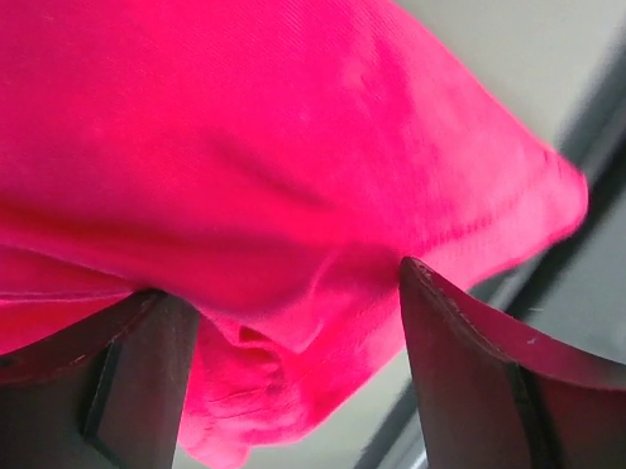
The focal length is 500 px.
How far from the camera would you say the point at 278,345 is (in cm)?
16.1

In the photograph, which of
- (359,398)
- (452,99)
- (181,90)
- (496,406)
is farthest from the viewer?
(359,398)

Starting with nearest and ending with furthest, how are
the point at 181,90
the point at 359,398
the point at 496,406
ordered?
the point at 496,406, the point at 181,90, the point at 359,398

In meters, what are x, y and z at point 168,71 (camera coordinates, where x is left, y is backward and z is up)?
(0.032, -0.107, 0.036)

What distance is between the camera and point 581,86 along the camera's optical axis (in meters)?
0.14

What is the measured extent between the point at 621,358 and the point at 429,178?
0.18m

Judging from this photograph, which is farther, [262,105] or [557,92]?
[557,92]

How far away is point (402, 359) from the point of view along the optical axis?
8.47 inches

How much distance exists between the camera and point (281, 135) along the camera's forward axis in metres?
0.12

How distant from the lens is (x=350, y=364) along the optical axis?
18.0 centimetres

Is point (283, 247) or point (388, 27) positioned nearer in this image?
point (388, 27)

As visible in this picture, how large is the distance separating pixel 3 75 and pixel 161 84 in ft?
0.10

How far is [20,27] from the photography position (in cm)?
9.5

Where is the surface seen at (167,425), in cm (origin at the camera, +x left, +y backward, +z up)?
(3.3, -11.4, -4.4)

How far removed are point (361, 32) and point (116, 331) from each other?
8.3 centimetres

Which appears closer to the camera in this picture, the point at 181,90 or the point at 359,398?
the point at 181,90

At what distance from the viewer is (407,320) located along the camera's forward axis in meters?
0.14

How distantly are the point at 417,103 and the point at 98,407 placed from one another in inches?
3.92

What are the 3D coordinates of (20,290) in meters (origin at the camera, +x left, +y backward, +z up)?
(0.075, -0.124, -0.014)

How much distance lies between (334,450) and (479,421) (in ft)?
0.63

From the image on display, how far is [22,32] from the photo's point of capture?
95mm

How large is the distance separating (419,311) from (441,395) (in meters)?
0.02

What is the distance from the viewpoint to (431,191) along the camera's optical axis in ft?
0.47
